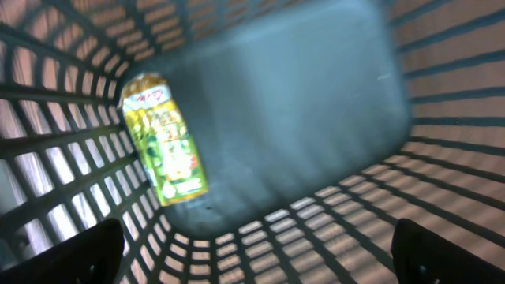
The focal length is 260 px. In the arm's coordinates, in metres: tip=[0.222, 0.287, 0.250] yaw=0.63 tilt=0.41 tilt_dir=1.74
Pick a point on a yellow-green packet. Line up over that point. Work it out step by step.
Yellow-green packet: pixel (144, 93)
Spot straight below the gripper: (217, 152)
Error right in the picture ≈ -0.083 m
Error up in the picture ≈ 0.070 m
Picture right, in the arm's axes = (cos(yaw), sin(yaw)) = (cos(0.63), sin(0.63)) = (0.808, 0.589)
Picture up, in the arm's axes = (-sin(yaw), cos(yaw)) = (-0.589, 0.808)
Move = error right * picture right + error up * picture up = -0.083 * (0.808, 0.589) + 0.070 * (-0.589, 0.808) = (-0.108, 0.008) m
New position = tip + move = (0.222, 0.287) + (-0.108, 0.008) = (0.114, 0.295) m
Length of the move = sqrt((-0.108)^2 + 0.008^2) = 0.108 m
Lined up before the move (within 0.02 m)? 0.108 >= 0.02, so no
